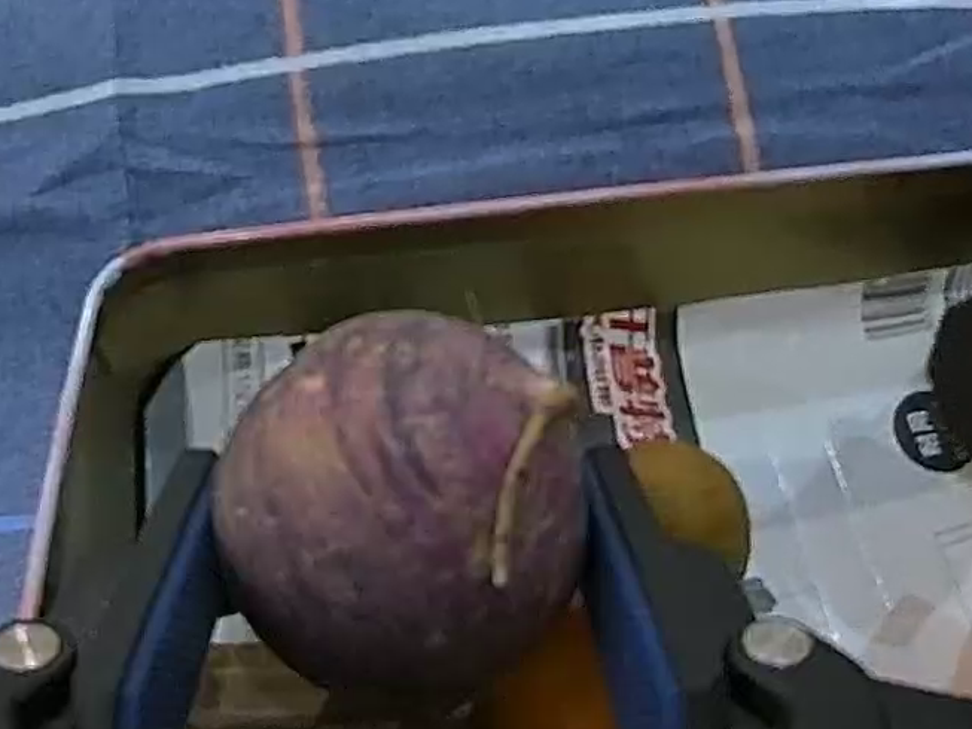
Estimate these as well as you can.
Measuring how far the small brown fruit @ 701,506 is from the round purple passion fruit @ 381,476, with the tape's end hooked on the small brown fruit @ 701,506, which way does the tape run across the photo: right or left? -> left
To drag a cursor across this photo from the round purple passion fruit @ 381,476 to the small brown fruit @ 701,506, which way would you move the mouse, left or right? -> right
